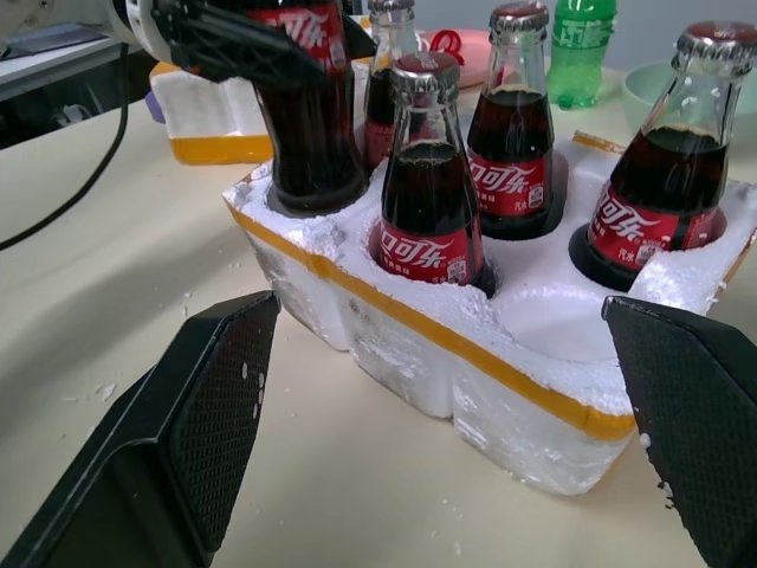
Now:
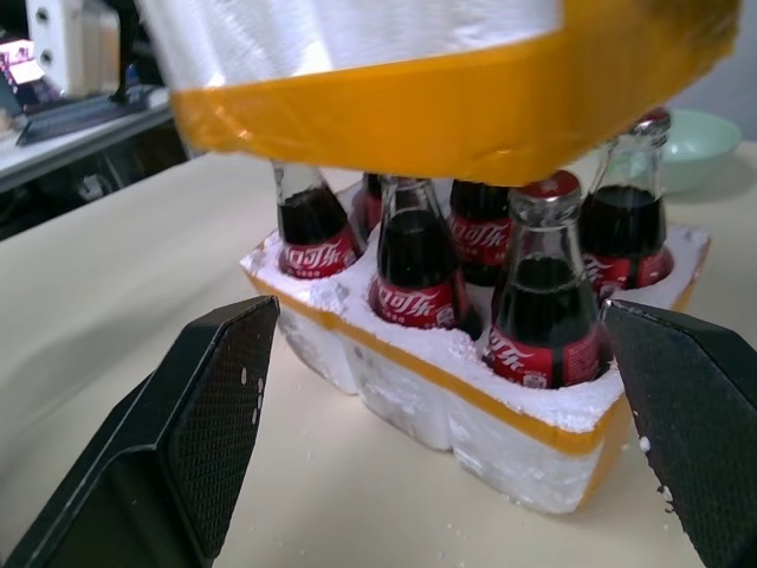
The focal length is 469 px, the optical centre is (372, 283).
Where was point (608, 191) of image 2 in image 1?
[664, 132]
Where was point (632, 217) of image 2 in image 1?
[689, 165]
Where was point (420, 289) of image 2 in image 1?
[431, 237]
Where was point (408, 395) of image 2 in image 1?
[408, 357]
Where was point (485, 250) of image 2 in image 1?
[504, 197]
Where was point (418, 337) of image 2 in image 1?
[425, 293]
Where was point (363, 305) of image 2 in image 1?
[362, 252]
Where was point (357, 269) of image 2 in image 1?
[357, 210]
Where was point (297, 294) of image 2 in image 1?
[287, 233]
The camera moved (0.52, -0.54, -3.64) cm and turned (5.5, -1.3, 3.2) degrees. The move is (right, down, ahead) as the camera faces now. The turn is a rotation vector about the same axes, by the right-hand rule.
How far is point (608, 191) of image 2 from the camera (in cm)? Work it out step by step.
Match in image 1: (664, 132)
Lens distortion: small
With the camera's turn undone = (664, 132) rotated by (-5.5, 1.3, -3.2) degrees = (663, 163)
Shift in x = 663 - 608 = 55 px
Pixels from centre = 663 - 372 = 291 px
Depth = (focal length * move right - pixels from centre * move ahead) / shift = (469 * 0.52 - 291 * (-3.64)) / 55 = (243.88 - (-1059.24)) / 55 = 1303.12 / 55 = 23.7 cm
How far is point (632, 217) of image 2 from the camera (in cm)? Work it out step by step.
Match in image 1: (689, 165)
Lens distortion: small
With the camera's turn undone = (689, 165) rotated by (-5.5, 1.3, -3.2) degrees = (692, 193)
Shift in x = 692 - 632 = 60 px
Pixels from centre = 692 - 372 = 320 px
Depth = (focal length * move right - pixels from centre * move ahead) / shift = (469 * 0.52 - 320 * (-3.64)) / 60 = (243.88 - (-1164.8)) / 60 = 1408.68 / 60 = 23.5 cm
